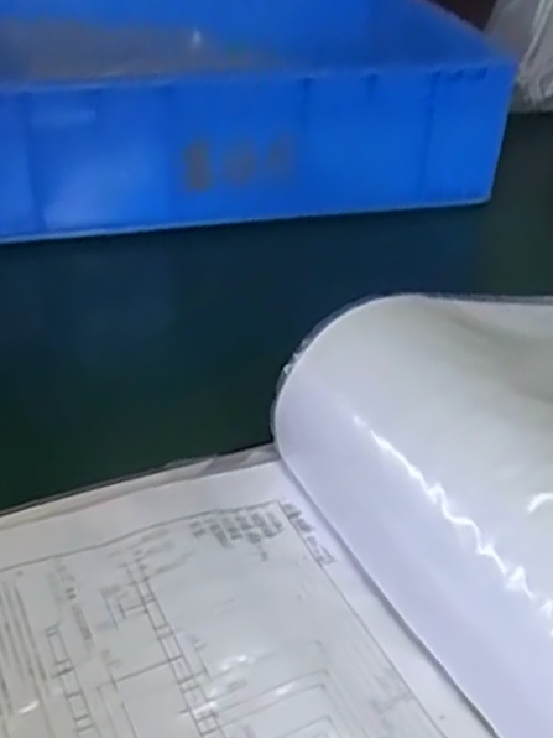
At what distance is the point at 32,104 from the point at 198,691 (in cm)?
39.3

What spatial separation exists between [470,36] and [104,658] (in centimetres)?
60.0

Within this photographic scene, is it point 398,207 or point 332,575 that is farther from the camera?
point 398,207

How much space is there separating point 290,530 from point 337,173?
35.6cm

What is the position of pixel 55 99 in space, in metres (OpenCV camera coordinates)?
(-0.136, -0.163, 0.570)

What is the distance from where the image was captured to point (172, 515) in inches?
15.03

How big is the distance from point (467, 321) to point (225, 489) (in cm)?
12.8

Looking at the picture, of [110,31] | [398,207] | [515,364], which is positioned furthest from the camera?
[110,31]

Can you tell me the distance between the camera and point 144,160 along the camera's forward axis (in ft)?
2.07

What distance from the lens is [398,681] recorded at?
1.052 ft

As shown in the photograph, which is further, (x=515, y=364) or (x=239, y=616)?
(x=515, y=364)

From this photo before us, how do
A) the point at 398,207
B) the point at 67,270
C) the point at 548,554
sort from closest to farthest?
1. the point at 548,554
2. the point at 67,270
3. the point at 398,207

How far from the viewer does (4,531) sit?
0.37m

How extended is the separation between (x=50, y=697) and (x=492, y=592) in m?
0.16

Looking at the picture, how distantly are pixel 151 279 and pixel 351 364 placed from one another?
28.9 cm

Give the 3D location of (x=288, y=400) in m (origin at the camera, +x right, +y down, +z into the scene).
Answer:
(0.005, 0.015, 0.407)

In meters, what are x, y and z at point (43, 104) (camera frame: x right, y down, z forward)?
(-0.143, -0.161, 0.573)

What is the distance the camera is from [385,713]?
30.7cm

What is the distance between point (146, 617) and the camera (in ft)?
1.11

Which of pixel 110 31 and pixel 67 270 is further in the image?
pixel 110 31

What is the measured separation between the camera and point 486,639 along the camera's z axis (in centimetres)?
29.6

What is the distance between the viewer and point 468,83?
25.80 inches

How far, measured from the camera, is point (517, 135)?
83.0 centimetres
